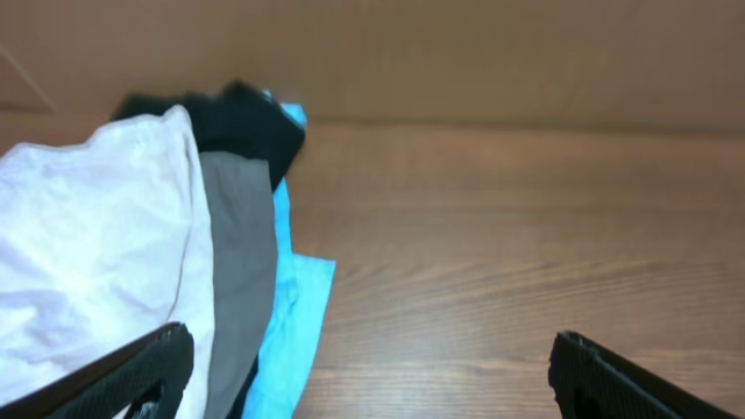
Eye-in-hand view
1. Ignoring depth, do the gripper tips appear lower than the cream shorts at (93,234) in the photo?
Yes.
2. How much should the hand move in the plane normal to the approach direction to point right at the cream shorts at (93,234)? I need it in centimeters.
It's 31.0 cm left and 13.3 cm down.
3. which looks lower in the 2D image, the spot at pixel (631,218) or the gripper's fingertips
In the 2D image, the gripper's fingertips appear lower than the spot at pixel (631,218).
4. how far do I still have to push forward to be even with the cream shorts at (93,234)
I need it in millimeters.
The cream shorts at (93,234) is 287 mm ahead.
